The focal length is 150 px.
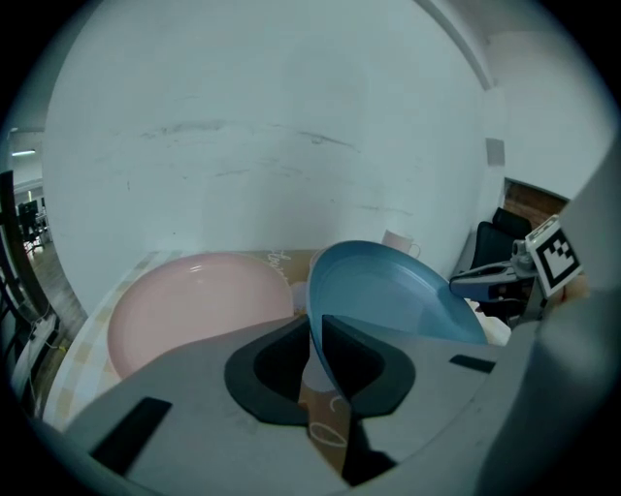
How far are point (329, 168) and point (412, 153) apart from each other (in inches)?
12.61

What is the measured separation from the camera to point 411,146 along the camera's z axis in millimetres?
372

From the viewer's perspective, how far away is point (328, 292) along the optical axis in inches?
5.79

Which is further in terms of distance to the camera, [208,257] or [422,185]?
[422,185]

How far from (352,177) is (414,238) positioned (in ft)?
1.367

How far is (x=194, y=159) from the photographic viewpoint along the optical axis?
0.741 feet

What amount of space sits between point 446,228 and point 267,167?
915 mm

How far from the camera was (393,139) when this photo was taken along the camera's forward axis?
1.130 ft

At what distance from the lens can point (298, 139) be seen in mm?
279

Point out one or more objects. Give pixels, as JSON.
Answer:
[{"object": "blue plate", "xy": [393, 292]}]

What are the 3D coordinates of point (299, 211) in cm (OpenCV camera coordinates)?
(-3.5, -8.5, 35.1)

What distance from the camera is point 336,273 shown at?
0.160m

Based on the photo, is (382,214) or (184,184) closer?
(184,184)

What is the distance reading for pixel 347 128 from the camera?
29.8 centimetres

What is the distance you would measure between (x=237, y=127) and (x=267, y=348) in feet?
1.197

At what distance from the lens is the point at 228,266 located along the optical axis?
0.777 feet

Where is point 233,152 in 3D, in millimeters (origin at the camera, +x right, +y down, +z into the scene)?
(-166, -195, 250)

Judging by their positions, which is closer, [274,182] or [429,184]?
[274,182]
